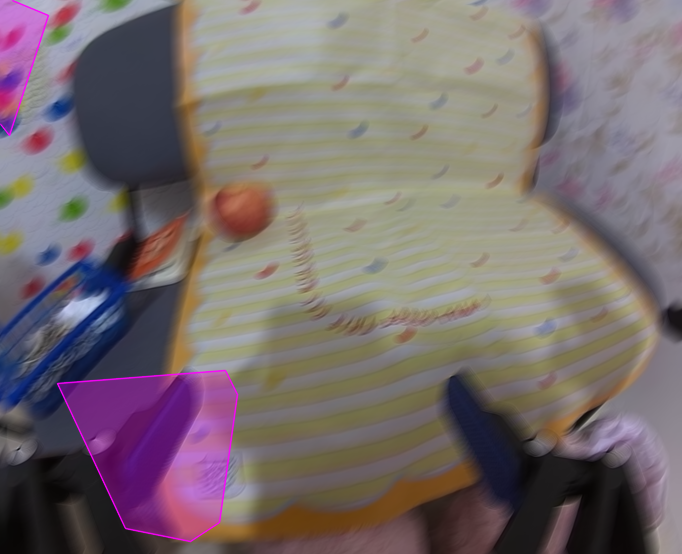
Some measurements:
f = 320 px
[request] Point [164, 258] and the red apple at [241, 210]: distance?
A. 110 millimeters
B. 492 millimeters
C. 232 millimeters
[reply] A
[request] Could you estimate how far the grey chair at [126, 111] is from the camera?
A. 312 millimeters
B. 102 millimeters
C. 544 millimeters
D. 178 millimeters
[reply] A
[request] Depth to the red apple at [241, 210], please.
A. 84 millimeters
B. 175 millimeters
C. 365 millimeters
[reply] C
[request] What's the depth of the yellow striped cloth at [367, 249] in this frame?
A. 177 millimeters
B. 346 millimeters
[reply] B
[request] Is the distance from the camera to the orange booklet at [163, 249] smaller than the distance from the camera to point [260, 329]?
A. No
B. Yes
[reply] A
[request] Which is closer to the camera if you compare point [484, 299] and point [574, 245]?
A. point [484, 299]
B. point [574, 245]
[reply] A
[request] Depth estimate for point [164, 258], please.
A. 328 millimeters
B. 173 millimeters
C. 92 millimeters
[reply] A
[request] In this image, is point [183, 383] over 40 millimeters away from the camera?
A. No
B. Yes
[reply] B
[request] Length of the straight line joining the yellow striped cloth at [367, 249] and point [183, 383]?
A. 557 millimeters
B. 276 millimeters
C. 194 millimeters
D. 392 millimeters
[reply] B
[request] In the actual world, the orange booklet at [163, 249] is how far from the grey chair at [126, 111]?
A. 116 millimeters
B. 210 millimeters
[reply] B
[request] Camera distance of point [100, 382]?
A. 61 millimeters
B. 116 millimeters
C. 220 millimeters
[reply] C
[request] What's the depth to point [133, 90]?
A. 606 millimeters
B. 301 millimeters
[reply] B
